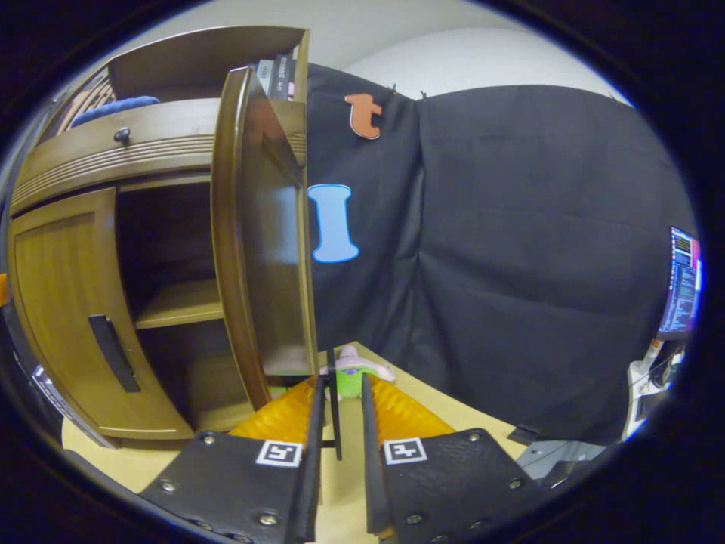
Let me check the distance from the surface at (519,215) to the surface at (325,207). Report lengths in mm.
Close to 700 mm.
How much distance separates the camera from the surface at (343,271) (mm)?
The surface at (343,271) sits about 869 mm away.
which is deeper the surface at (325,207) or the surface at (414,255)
I think the surface at (414,255).
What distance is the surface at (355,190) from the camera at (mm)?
The surface at (355,190) sits about 859 mm away.
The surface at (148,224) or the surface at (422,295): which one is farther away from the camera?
the surface at (422,295)
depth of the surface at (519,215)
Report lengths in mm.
Roughly 729 mm.
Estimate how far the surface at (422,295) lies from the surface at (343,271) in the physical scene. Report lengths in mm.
439 mm or so.
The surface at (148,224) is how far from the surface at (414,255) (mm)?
It comes to 1013 mm.
